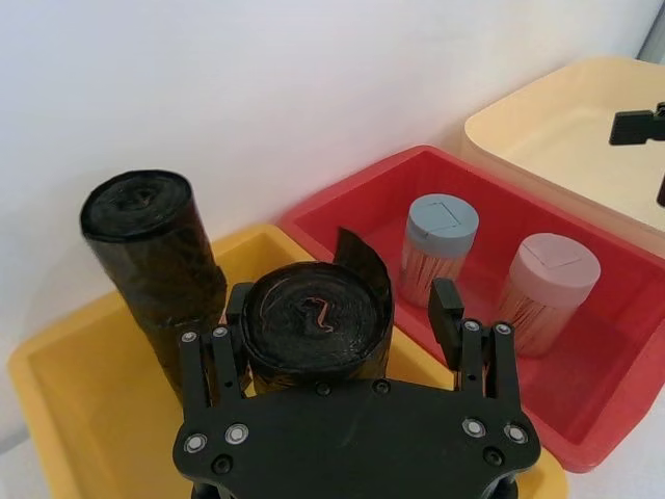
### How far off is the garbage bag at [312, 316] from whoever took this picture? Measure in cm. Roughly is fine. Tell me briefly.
Approximately 13 cm.

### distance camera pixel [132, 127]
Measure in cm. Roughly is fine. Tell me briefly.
It's about 21 cm away.

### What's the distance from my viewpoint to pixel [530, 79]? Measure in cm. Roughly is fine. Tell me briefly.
About 51 cm from the camera.

